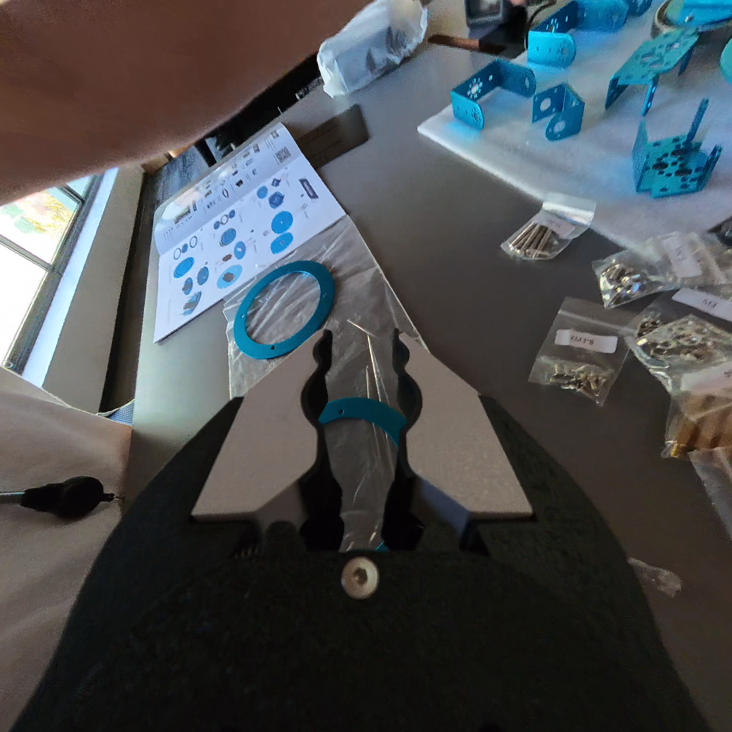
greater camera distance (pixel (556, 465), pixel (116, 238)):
pixel (116, 238)
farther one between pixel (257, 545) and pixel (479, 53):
pixel (479, 53)
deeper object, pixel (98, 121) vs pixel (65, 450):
pixel (65, 450)
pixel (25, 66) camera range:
164 mm
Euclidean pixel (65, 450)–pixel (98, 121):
249 mm
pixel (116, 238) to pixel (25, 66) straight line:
3380 mm
